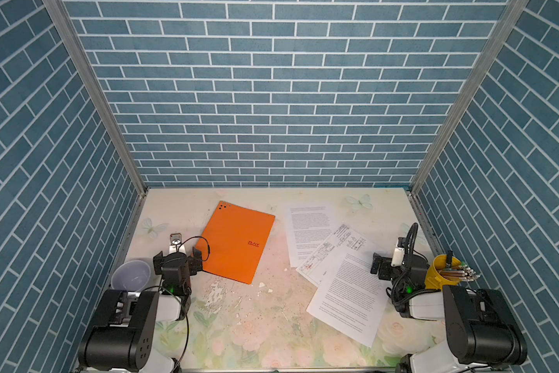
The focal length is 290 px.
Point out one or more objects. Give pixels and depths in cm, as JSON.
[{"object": "aluminium corner frame post", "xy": [455, 123], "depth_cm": 101.7}]
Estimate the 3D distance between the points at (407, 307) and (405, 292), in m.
0.062
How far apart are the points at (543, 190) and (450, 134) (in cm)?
43.1
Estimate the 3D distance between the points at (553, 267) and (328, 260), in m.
0.572
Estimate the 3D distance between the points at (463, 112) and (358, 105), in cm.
35.8
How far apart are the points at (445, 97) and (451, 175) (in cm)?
27.5
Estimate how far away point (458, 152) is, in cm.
100.8
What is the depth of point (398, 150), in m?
1.131
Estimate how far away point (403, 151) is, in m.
1.140
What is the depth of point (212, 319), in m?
0.880
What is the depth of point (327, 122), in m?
1.040
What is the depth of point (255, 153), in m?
1.138
